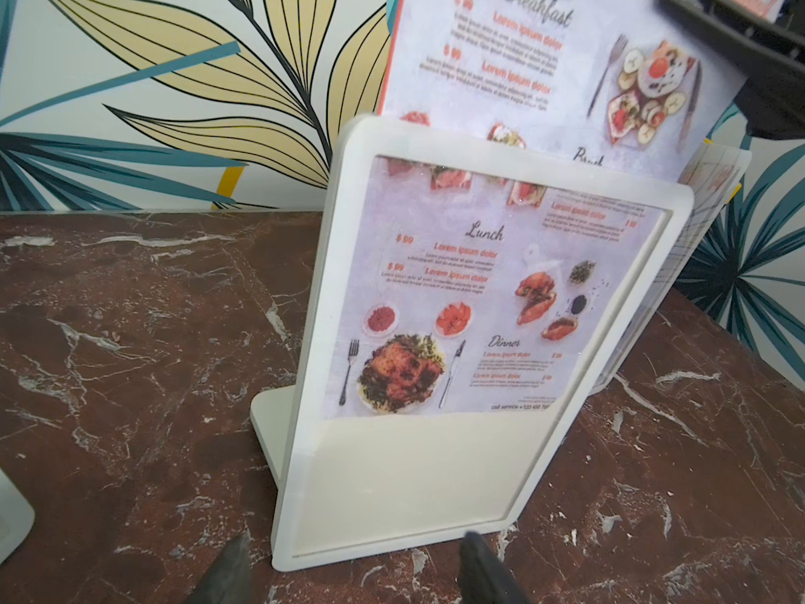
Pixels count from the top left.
[INFO] Camera frame vertical offset sign from the gripper's centerline for the racked SPECIAL MENU sheet near (489, 270): Up
[INFO] the racked SPECIAL MENU sheet near (489, 270) side relative to gripper (left/right): Right
